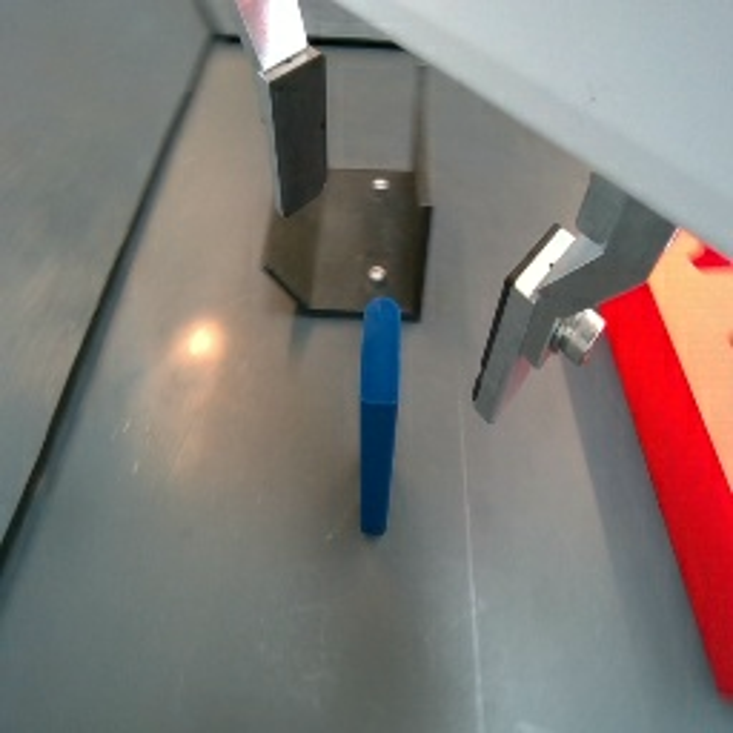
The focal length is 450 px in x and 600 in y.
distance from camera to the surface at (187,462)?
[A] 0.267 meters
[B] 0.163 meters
A

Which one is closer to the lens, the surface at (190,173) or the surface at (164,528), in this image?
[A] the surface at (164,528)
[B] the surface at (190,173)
A

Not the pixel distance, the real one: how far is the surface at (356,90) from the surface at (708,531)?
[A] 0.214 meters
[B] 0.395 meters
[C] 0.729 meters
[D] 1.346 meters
B

